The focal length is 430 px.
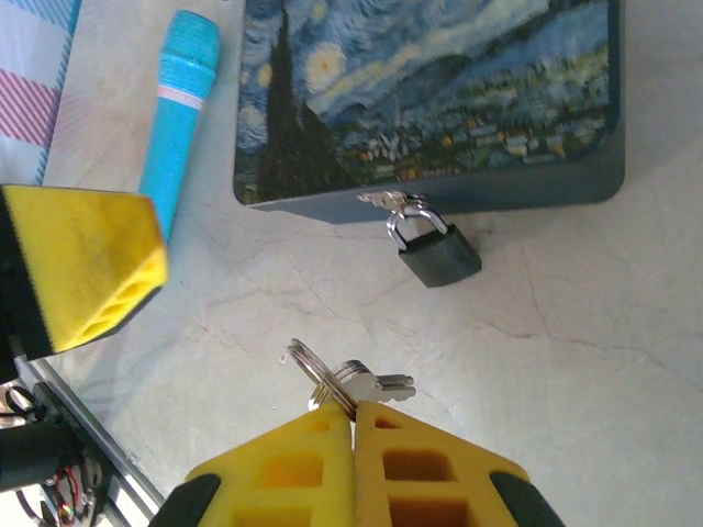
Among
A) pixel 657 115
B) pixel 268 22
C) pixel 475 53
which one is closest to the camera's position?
pixel 475 53

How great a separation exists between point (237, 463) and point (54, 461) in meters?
0.495

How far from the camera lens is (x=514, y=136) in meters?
0.141

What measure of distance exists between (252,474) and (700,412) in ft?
0.595

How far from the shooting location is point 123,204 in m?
0.126

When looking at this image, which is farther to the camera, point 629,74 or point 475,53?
point 629,74

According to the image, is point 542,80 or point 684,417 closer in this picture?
point 542,80

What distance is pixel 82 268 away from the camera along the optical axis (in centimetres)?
13.2

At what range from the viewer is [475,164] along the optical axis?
0.148 metres

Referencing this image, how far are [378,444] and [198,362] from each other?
1.010 feet

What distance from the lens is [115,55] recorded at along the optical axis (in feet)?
1.625

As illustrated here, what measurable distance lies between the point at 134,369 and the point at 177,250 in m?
0.125

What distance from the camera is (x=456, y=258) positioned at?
0.208 m

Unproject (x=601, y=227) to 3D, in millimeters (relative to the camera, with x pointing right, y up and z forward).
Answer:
(113, 16, 189)

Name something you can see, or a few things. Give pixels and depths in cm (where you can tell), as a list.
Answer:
- key (379,384)
- shared starry tin (439,99): 15.8 cm
- padlock (438,256): 20.7 cm

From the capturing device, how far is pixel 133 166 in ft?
1.456

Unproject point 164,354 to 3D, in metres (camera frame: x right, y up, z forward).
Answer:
(-0.161, -0.079, 0.379)

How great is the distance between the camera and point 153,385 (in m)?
0.385
